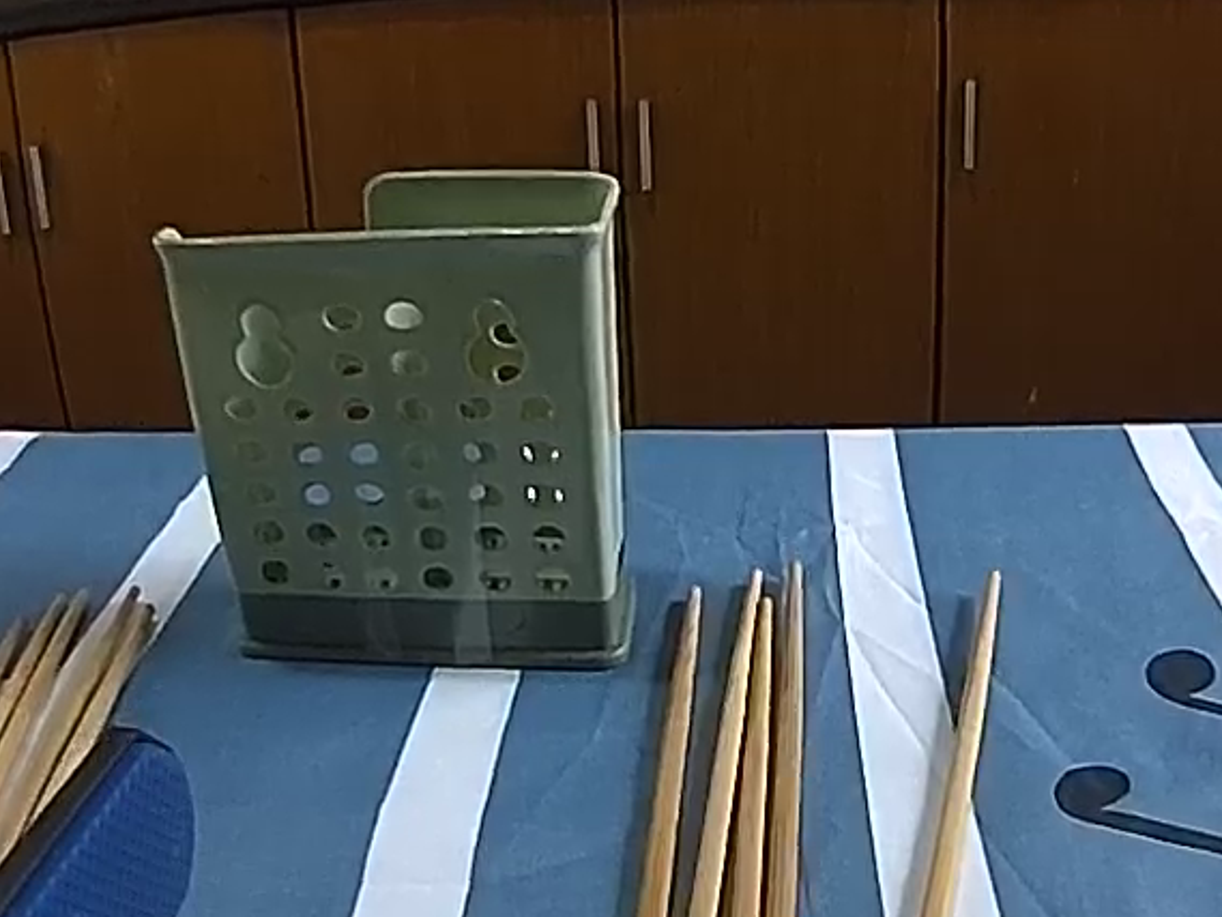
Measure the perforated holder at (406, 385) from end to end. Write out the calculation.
Physical size ≈ 15.6 cm
Edge pixels: (386, 175), (399, 660)
Size in the image = √((399 - 386)² + (660 - 175)²) = 485 px
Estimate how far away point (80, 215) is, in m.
1.504
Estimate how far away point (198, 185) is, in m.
1.505
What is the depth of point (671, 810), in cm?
33.6
